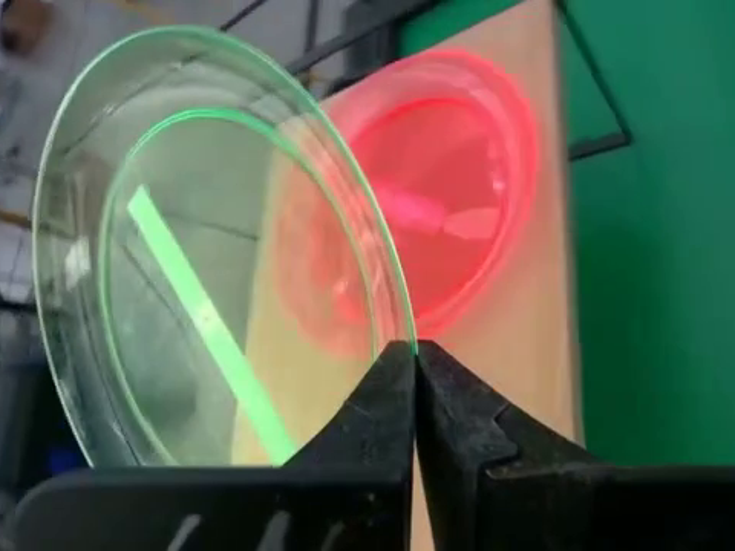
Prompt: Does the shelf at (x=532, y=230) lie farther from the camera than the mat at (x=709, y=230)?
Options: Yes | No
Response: No

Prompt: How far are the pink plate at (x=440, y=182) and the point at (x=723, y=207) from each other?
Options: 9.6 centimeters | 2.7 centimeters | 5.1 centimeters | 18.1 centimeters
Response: 18.1 centimeters

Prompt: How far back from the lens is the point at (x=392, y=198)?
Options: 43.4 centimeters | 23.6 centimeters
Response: 23.6 centimeters

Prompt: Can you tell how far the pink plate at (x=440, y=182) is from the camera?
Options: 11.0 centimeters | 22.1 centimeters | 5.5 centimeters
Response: 22.1 centimeters

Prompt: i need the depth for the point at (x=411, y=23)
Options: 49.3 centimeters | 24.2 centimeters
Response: 49.3 centimeters

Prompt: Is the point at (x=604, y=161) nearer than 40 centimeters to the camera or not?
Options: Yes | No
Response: Yes

